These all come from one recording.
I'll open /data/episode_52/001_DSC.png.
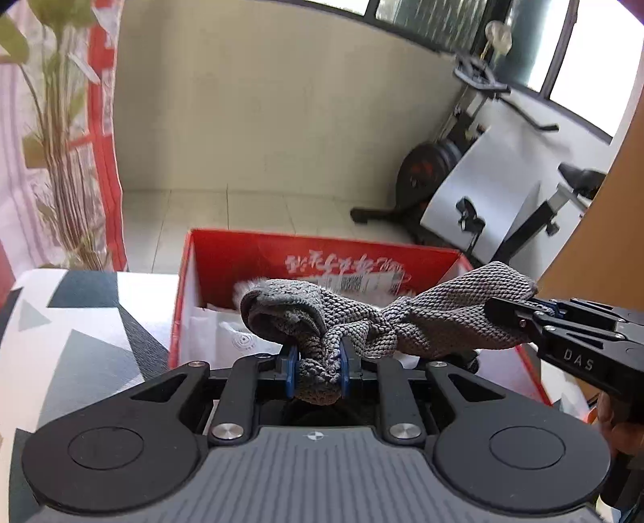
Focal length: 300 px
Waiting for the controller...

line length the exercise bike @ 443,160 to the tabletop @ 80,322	142 cm.
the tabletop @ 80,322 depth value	28 cm.
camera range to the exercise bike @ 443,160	124 cm.
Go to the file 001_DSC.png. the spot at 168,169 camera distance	133 cm.
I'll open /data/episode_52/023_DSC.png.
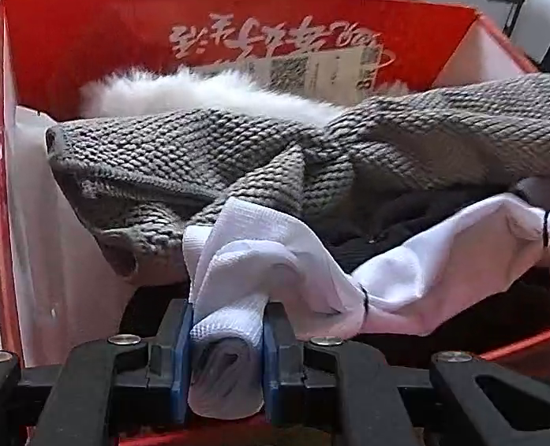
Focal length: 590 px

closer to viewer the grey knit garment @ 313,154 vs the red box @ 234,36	The grey knit garment.
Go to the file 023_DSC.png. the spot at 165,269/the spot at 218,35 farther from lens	The spot at 218,35.
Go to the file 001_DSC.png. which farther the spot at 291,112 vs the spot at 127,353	The spot at 291,112.
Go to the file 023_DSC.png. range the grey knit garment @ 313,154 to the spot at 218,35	10 cm.
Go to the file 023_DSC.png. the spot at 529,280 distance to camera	28 cm.
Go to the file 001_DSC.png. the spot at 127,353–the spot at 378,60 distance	153 cm.
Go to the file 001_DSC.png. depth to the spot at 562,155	87 cm.
